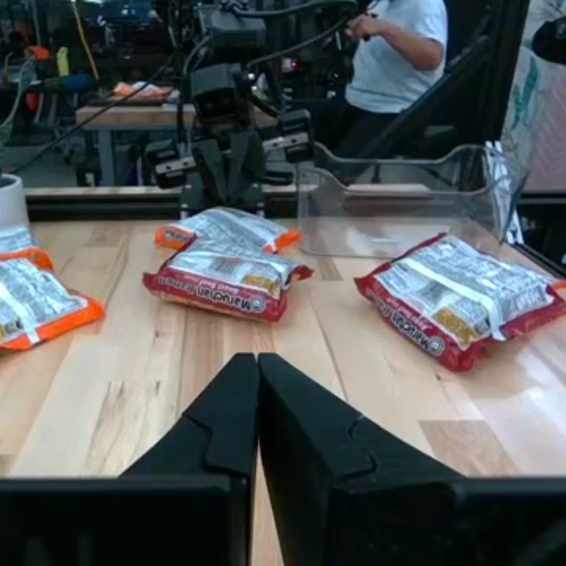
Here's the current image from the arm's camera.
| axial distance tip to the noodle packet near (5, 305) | 13 inches. |
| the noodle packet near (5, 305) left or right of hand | Left. |
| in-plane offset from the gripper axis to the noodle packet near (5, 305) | Left: 8 inches and down: 5 inches. |
